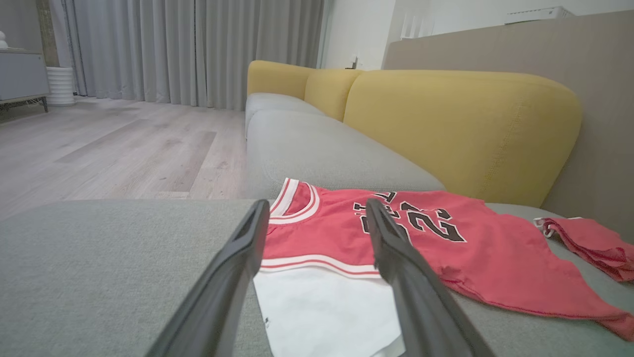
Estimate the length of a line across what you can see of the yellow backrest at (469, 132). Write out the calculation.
Real size ≈ 110.6 cm
Endpoints: (343, 118), (572, 145)
Size in the image = sqrt((572 - 343)^2 + (145 - 118)^2) = 231 px
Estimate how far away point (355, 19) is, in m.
2.180
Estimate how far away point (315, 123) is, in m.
1.137
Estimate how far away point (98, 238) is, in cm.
26.1
